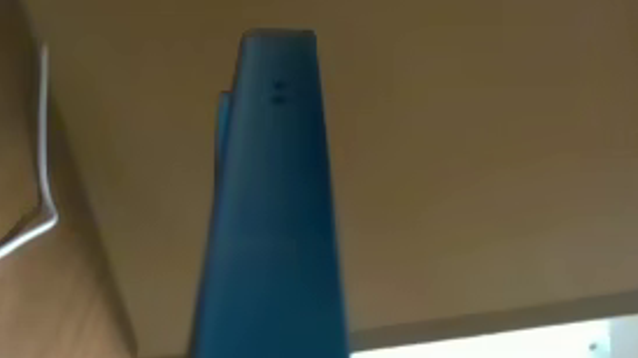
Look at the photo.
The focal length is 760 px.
Along the camera's viewing axis, the spot at pixel 38,301 is 0.725 metres out.
The scene depth at the spot at pixel 331,73 is 0.898 metres.
Seen from the camera, the spot at pixel 152,8 lies at a depth of 0.894 metres.
The image puts the spot at pixel 403,96 at a depth of 0.900 metres.
The spot at pixel 390,33 appears at a camera distance of 0.884 metres.
Relative to the camera, the spot at pixel 122,266 sits at a depth of 0.980 metres.
In this image, the depth of the spot at pixel 168,287 is roughly 0.985 metres.
